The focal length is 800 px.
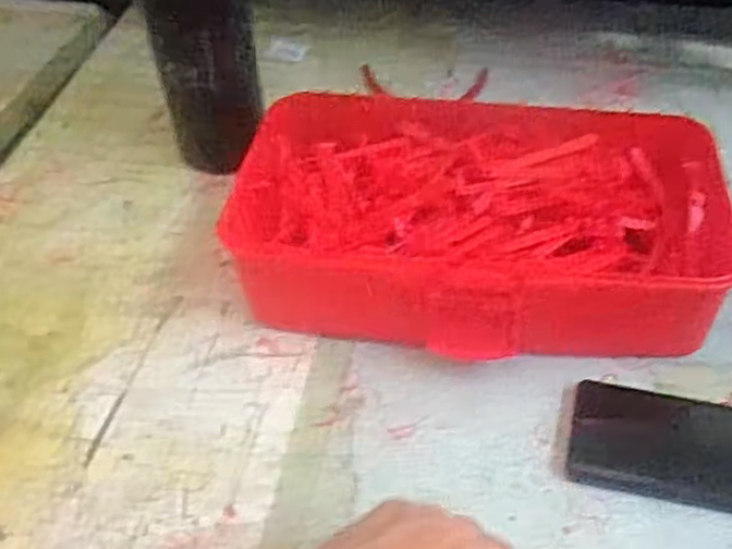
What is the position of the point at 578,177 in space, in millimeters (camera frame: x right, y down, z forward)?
(162, -74, 598)

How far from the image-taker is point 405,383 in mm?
558

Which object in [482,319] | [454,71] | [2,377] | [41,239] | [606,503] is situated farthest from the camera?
[454,71]

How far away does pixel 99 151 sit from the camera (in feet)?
2.534

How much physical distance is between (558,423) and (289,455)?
178 millimetres

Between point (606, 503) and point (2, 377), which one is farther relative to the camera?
point (2, 377)

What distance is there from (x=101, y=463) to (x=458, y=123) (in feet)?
1.217

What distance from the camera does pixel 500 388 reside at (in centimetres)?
54.8

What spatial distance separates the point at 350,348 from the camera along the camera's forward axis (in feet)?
1.921

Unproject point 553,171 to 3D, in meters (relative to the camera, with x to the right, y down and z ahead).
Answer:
(0.143, -0.078, 0.601)

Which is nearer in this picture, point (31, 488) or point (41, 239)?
point (31, 488)

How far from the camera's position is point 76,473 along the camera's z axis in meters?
0.528

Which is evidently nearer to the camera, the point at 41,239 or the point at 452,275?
the point at 452,275

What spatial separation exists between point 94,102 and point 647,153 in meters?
0.530

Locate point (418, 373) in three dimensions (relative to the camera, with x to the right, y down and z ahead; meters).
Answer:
(0.038, 0.069, 0.565)

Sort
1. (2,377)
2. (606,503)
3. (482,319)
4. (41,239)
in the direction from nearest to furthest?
1. (606,503)
2. (482,319)
3. (2,377)
4. (41,239)

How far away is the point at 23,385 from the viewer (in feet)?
1.921

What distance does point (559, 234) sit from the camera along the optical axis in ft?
1.977

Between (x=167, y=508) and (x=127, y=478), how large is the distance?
1.36 inches

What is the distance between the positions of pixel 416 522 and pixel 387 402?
0.192 meters

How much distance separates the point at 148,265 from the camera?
66.7 centimetres

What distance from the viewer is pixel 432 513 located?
366mm

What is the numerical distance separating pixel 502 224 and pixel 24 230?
39.3cm
